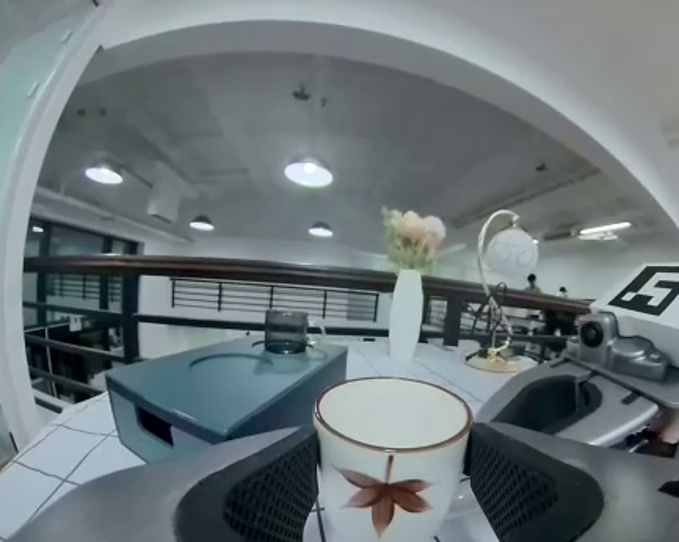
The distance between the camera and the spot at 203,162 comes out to 4.16 m.
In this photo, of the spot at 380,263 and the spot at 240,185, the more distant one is the spot at 380,263.
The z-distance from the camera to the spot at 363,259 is 6.34 m.
